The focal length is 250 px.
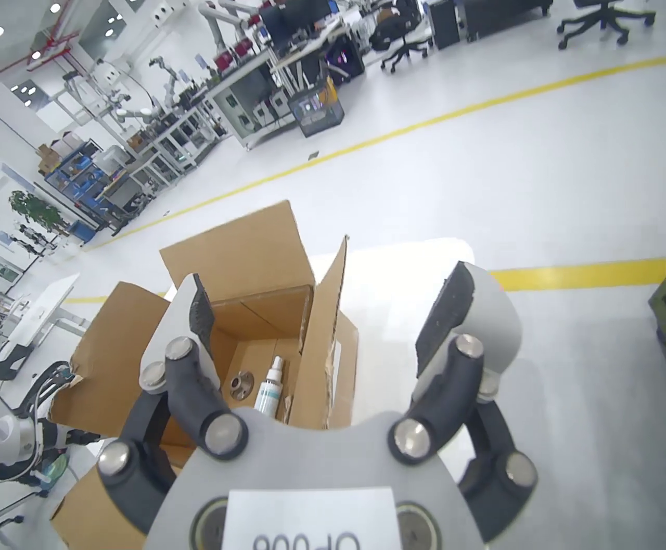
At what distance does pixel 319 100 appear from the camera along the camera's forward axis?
2.584 m

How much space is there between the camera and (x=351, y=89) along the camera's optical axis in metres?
3.341

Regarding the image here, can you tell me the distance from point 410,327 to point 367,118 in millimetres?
2683

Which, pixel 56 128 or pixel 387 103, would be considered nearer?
pixel 387 103

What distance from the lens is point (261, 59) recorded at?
283.3cm

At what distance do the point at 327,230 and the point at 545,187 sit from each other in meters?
1.208

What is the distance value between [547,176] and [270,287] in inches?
57.54

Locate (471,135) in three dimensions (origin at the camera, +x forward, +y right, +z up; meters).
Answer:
(1.575, 1.002, 0.871)

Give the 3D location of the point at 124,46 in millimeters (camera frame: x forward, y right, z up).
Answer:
(4437, -3788, 4295)

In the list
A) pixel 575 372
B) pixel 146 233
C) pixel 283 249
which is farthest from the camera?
pixel 146 233

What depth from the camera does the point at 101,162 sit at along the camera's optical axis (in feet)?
14.862

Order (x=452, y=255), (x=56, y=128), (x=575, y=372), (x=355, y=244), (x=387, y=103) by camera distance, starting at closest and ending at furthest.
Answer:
1. (x=452, y=255)
2. (x=575, y=372)
3. (x=355, y=244)
4. (x=387, y=103)
5. (x=56, y=128)

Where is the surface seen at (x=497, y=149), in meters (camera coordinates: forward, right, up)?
(1.393, 1.048, 0.696)

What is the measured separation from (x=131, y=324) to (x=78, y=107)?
6648 millimetres

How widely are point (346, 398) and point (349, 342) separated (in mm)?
82

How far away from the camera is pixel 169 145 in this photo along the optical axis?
4591 mm

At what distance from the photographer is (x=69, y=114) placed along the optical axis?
14.120ft

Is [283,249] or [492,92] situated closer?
[283,249]

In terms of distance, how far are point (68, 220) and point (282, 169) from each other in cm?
503.2

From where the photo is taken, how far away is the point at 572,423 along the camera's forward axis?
2.009ft

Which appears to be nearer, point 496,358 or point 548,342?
point 496,358

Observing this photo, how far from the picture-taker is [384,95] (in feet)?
8.764

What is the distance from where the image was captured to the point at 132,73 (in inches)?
185.65
